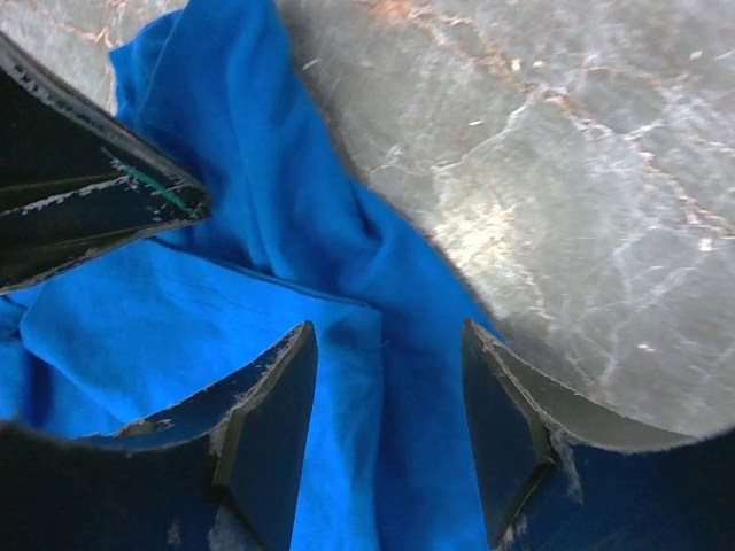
**Which is further off, point (110,342) or point (712,327)? Tell me briefly.**
Point (110,342), it's more distant.

**Now determine: point (296,385) or point (507,505), which is farther from the camera? Tell me briefly.**
That's point (296,385).

**Looking at this photo, is point (513,225) or point (66,359) farther from where the picture was taken? Tell me briefly.**
Probably point (66,359).

